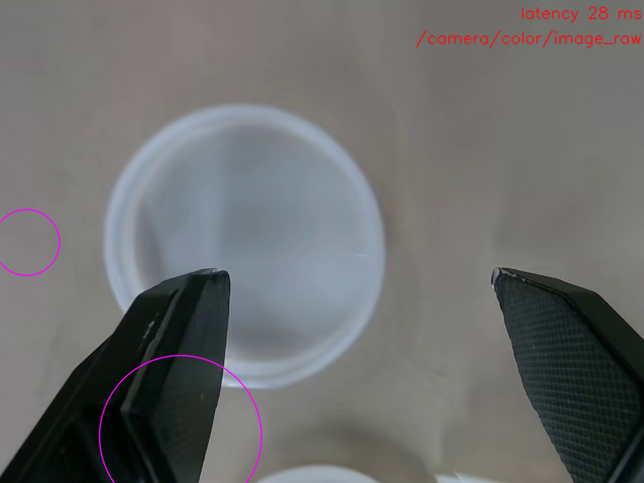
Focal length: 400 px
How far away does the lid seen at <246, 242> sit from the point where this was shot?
10.6 centimeters
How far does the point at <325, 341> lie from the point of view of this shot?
11.0 centimeters
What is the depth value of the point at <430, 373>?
11.4 centimeters
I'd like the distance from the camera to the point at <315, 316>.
10.9 centimeters
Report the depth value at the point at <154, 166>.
10.2 centimeters
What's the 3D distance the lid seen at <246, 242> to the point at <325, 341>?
3.5 centimeters
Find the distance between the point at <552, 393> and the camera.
7.7 centimeters
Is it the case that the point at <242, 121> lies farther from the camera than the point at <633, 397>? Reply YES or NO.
YES
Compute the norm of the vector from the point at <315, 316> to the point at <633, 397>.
7.0 centimeters
